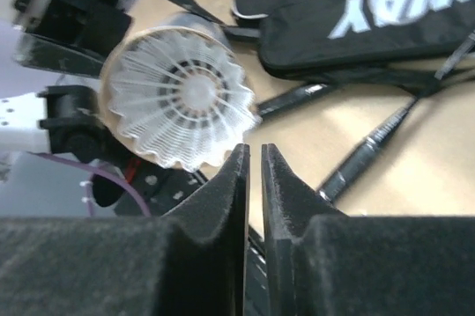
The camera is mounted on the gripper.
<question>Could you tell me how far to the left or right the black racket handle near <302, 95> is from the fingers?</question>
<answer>Right 5.2 cm.</answer>
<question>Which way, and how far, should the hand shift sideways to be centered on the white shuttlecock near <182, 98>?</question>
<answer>Left 3.4 cm.</answer>
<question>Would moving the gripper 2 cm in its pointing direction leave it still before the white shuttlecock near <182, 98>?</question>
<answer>Yep.</answer>
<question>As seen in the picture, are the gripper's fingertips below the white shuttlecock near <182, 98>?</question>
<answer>Yep.</answer>
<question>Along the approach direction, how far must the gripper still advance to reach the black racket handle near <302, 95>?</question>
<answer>21.1 cm.</answer>
